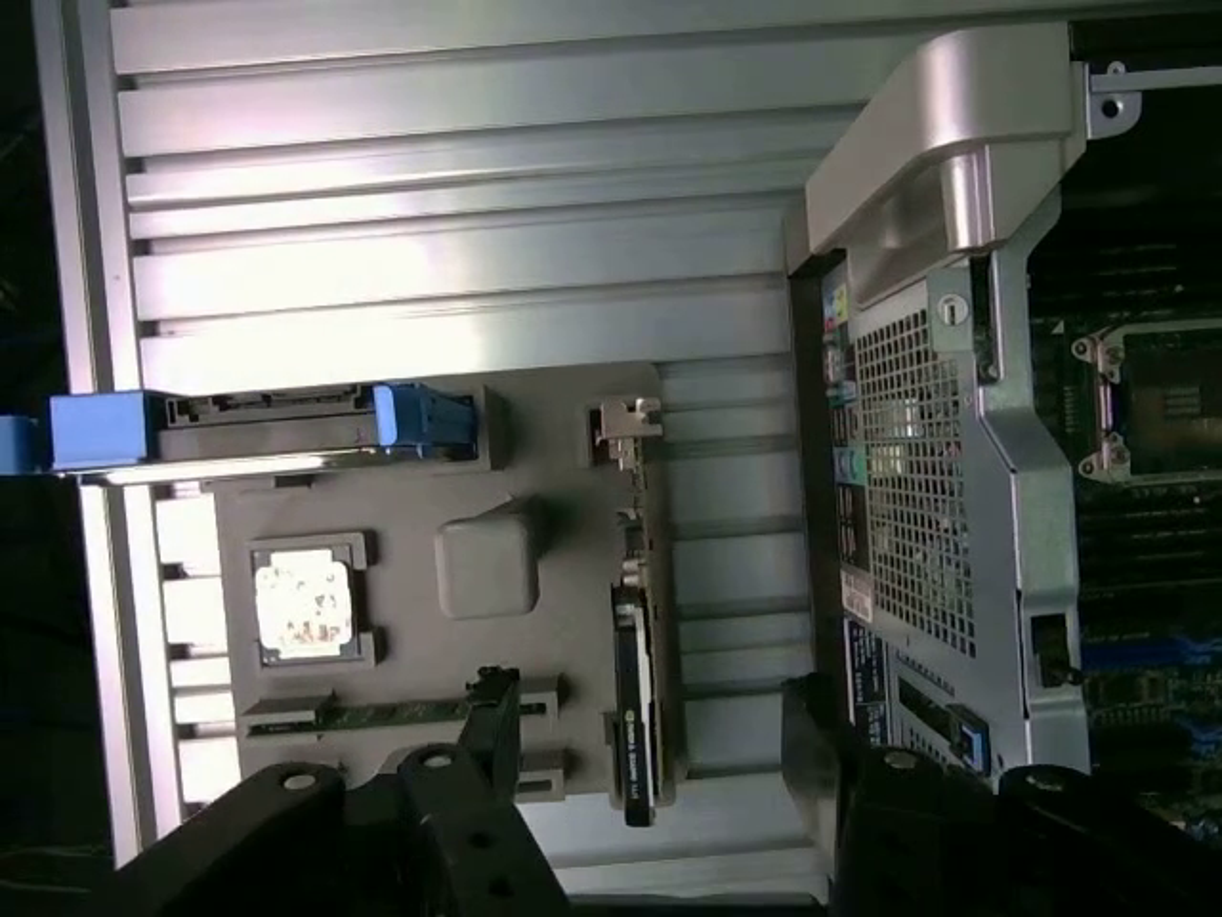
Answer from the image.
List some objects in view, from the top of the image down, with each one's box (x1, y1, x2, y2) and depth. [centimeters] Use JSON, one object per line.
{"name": "silver computer case", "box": [785, 23, 1201, 778], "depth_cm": 24.5}
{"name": "gray foam tray", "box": [216, 365, 661, 793], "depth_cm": 36.6}

